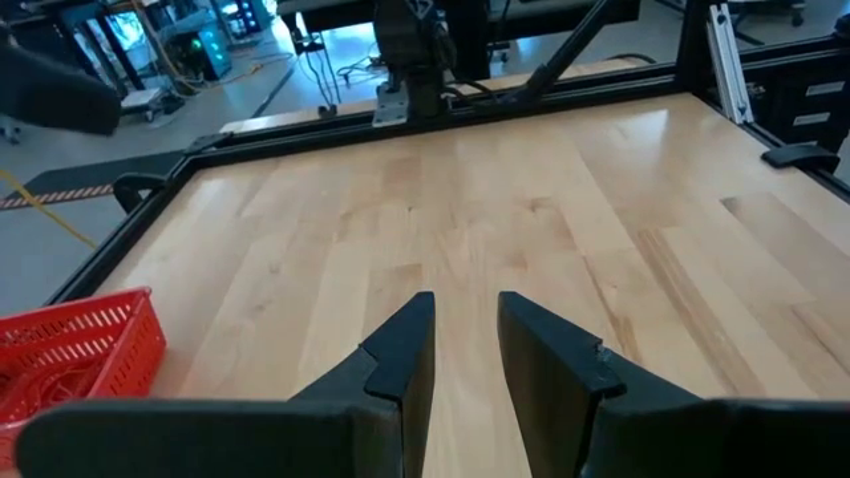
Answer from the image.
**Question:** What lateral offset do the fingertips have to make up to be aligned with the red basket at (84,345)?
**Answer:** Left: 29.7 centimeters.

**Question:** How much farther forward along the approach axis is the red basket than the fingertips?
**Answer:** 20.6 centimeters.

